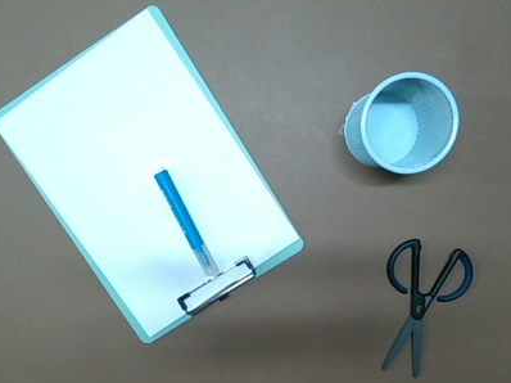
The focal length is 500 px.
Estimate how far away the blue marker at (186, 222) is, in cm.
55.5
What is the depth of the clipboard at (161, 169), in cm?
57.0
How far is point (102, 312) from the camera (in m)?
0.584
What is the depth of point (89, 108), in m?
0.544
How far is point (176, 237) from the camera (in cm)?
56.6
